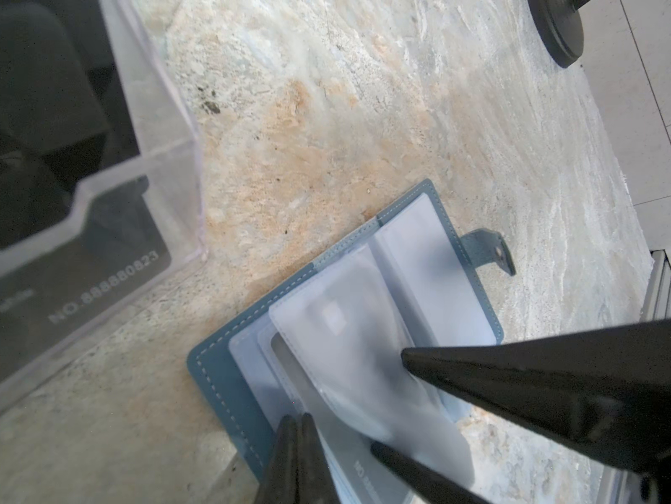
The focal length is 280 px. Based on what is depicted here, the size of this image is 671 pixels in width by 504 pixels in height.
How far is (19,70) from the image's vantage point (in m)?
0.041

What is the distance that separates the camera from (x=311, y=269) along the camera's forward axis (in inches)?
4.54

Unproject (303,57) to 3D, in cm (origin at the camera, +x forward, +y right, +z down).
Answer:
(14.3, -1.7, -8.9)

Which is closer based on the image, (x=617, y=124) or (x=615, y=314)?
(x=615, y=314)

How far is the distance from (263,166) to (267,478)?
100 millimetres

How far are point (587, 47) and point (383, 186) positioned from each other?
0.580m

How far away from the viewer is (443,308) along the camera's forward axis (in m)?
0.154

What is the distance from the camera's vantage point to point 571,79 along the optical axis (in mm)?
433

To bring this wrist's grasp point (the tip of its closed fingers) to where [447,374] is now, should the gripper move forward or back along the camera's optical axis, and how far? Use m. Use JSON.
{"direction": "forward", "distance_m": 0.023}

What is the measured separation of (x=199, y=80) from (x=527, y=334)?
0.254m

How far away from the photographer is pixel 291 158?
0.125 m

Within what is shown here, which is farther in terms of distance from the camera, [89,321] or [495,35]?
[495,35]

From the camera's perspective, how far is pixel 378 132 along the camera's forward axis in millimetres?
167

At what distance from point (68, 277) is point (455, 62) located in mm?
277

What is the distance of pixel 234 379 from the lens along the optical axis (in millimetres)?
86

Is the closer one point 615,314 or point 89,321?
point 89,321

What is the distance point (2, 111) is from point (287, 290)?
83 mm

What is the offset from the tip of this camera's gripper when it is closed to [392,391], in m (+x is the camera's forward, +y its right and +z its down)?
(0.027, 0.037, -0.003)

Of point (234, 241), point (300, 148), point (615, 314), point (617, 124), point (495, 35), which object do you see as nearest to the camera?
point (234, 241)

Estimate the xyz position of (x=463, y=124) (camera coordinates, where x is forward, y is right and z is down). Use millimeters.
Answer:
(230, 91, -87)

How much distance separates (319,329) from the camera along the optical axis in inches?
4.04

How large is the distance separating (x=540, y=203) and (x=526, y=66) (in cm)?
14.9

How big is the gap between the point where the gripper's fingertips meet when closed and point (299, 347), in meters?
0.026

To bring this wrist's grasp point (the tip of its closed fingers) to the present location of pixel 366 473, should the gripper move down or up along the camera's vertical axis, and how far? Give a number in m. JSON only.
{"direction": "down", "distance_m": 0.020}

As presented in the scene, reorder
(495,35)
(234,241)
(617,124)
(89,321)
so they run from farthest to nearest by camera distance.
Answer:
(617,124)
(495,35)
(234,241)
(89,321)

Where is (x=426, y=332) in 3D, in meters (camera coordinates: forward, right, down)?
(0.140, 0.042, 0.036)

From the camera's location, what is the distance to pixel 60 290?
2.13 inches
